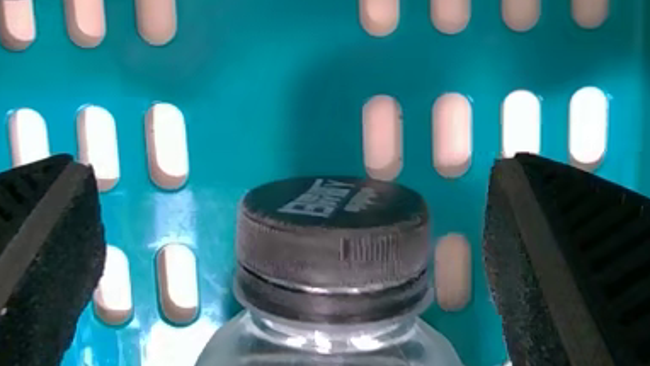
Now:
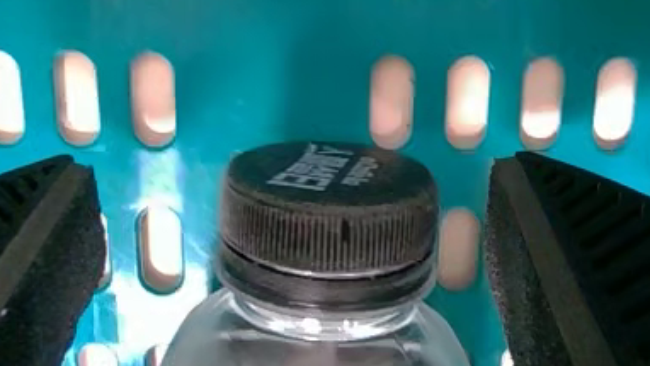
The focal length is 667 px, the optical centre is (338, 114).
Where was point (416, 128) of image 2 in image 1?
[406, 161]
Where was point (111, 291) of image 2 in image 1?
[134, 326]
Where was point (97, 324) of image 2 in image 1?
[122, 357]
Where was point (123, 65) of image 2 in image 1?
[139, 116]
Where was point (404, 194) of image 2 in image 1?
[398, 218]
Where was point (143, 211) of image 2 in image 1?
[161, 249]
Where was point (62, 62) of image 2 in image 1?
[83, 116]
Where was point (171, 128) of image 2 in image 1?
[184, 171]
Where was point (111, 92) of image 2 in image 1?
[129, 141]
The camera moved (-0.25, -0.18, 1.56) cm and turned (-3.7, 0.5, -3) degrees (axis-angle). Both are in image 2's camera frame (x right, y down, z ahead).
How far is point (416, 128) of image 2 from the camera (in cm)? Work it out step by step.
In image 1: (406, 161)
Lens distortion: small
With the camera's turn undone = (406, 161) rotated by (3.7, -0.5, 3) degrees = (399, 121)
Parallax in x = 399 - 416 = -17 px
Pixels from centre = 399 - 338 = 61 px
Depth = (focal length * move right - pixels from centre * move ahead) / parallax = (667 * (-0.25) - 61 * 1.56) / (-17) = (-166.75 - 95.16) / (-17) = -261.91 / (-17) = 15.4 cm
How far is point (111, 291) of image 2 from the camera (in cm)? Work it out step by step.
In image 1: (134, 326)
Lens distortion: small
With the camera's turn undone = (134, 326) rotated by (3.7, -0.5, 3) degrees = (122, 269)
Parallax in y = 269 - 291 = -22 px
Pixels from centre = 269 - 114 = 155 px
Depth = (focal length * move down - pixels from centre * move ahead) / parallax = (667 * (-0.18) - 155 * 1.56) / (-22) = (-120.06 - 241.8) / (-22) = -361.86 / (-22) = 16.4 cm
